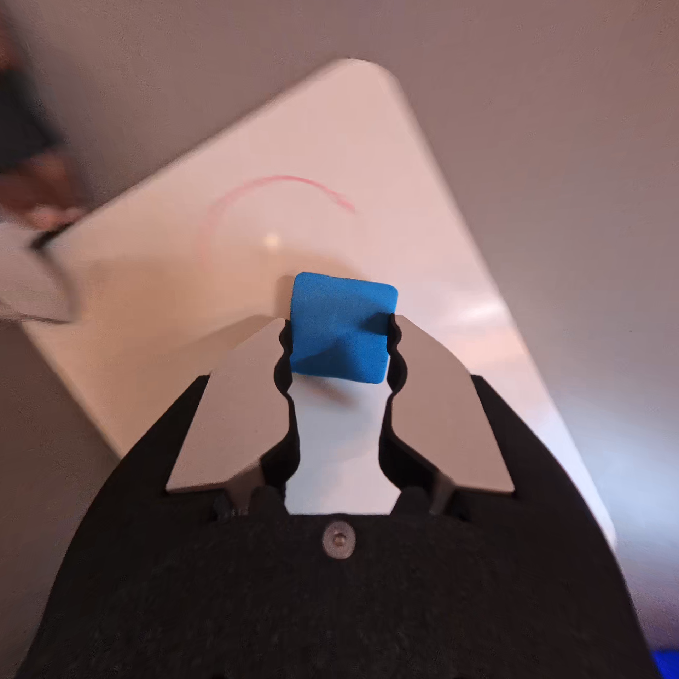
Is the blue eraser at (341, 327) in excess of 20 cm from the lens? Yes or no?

No

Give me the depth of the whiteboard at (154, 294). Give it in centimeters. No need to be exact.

~15 cm

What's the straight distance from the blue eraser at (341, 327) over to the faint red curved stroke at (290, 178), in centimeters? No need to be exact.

~8 cm

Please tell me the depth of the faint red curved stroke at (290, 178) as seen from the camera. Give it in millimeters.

~149 mm

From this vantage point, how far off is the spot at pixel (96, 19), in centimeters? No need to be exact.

~14 cm

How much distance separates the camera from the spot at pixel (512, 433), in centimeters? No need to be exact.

~7 cm

